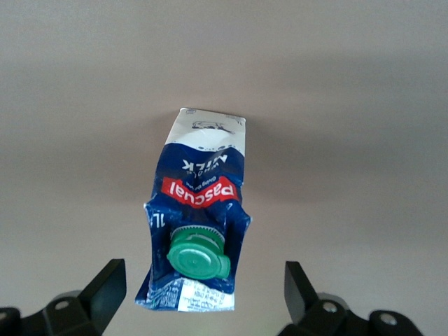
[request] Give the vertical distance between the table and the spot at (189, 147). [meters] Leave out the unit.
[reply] 0.106
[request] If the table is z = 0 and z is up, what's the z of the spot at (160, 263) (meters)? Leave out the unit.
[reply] 0.191
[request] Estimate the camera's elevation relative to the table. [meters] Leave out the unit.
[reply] 0.300
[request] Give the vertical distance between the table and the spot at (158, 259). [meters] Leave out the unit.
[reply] 0.190
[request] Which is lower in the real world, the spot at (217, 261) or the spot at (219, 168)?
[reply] spot at (219, 168)
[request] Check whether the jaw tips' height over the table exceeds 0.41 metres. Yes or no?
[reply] no
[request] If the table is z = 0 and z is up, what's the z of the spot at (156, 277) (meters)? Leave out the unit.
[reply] 0.194
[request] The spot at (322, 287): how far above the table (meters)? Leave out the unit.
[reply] 0.000
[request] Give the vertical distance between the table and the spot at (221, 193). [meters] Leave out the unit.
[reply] 0.165
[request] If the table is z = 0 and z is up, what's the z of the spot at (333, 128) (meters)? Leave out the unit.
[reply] 0.000
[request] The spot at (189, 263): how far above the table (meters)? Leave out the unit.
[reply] 0.195
